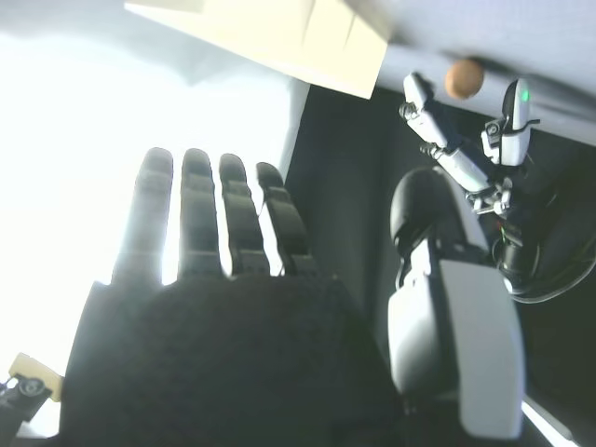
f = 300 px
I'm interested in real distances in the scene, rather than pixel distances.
Prompt: The point at <339, 175> is how far from the point at <250, 97>? Tell me briefly.
Response: ~13.2 inches

Prompt: Please tell me the depth of the point at <250, 97> as seen from the camera. Tell me briefly.
Response: 24.6 inches.

Prompt: Straight-line distance, the point at <465, 122> to the point at <125, 160>? Answer in a sentence.
Response: It's about 30.0 inches.

Prompt: Which sits further from the lens, the point at <566, 75> or the point at <125, 160>? Tell me briefly.
Response: Probably the point at <125, 160>.

